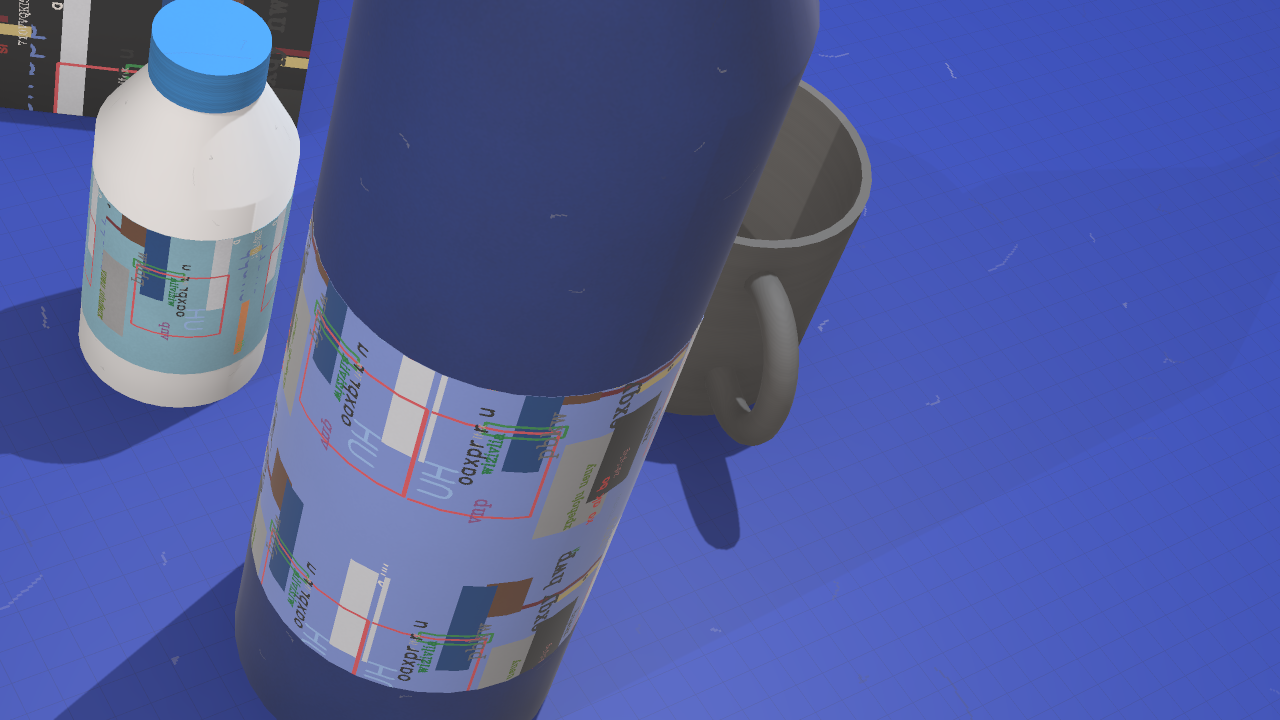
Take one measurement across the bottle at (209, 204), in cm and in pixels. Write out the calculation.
Actual size ~ 5.2 cm
Edge pixels: (90, 193), (289, 212)
Size in pixels = sqrt((289 - 90)**2 + (212 - 193)**2) = 200 px
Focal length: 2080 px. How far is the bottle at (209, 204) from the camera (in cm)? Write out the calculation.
Depth = focal length * actual size / size in pixels = 2080 * 5.2 / 200 = 54.1 cm
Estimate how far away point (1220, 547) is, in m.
0.663
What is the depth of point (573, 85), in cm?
36.5
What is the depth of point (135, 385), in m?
0.589
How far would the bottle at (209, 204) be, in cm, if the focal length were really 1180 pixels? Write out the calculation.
Depth = focal length * actual size / size in pixels = 1180 * 5.2 / 200 = 30.7 cm
